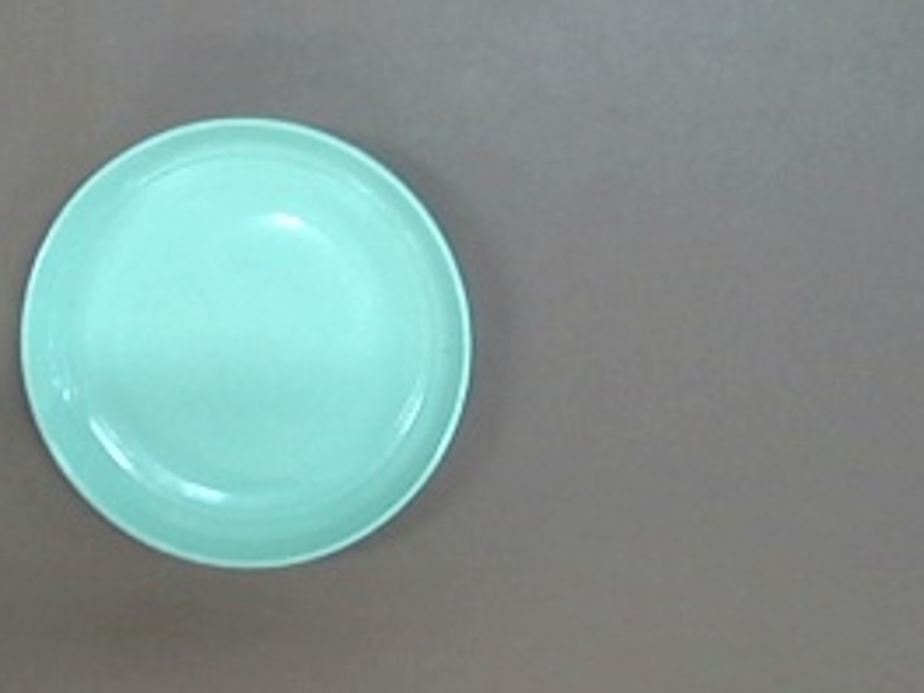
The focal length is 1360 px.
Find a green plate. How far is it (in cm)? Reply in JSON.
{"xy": [250, 313], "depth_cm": 61.4}
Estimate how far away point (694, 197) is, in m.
0.596
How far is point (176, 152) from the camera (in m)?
0.587
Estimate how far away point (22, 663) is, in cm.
66.3
